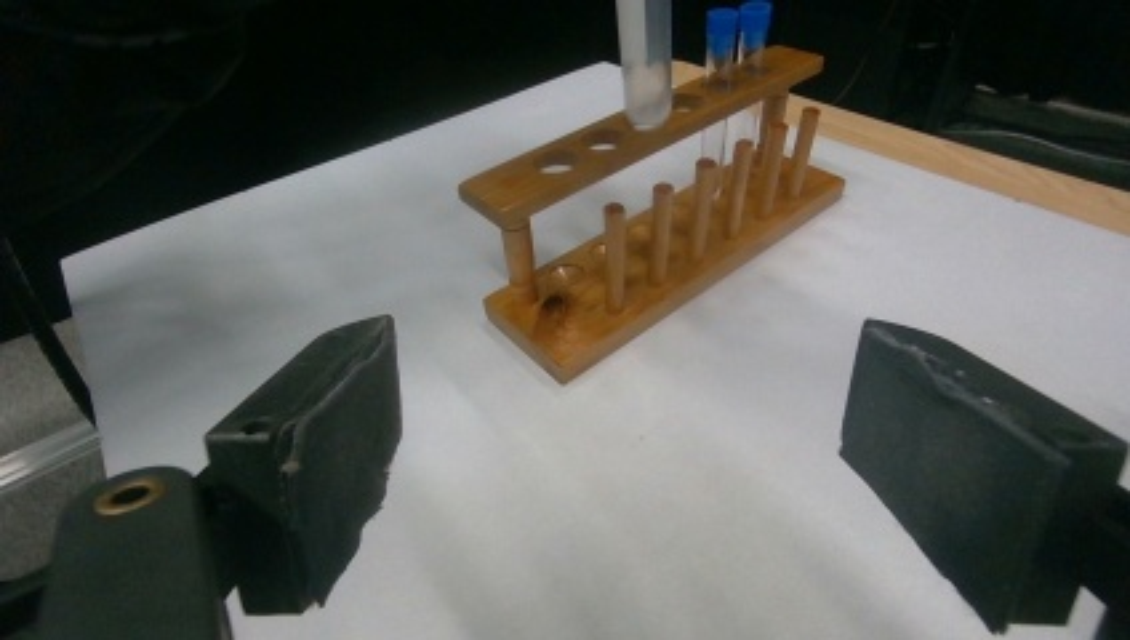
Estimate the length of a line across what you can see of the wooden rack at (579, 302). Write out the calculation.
True size ~ 10.1 cm
Edges: (622, 113), (699, 289)
Size in pixels = sqrt((699 - 622)**2 + (289 - 113)**2) = 192 px
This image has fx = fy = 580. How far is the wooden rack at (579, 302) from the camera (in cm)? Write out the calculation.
Depth = focal length * true size / size in pixels = 580 * 10.1 / 192 = 30.5 cm
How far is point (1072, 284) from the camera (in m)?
0.306
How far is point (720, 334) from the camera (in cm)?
29.9
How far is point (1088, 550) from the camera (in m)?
0.063
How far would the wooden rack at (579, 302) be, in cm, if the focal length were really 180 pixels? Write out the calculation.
Depth = focal length * true size / size in pixels = 180 * 10.1 / 192 = 9.5 cm
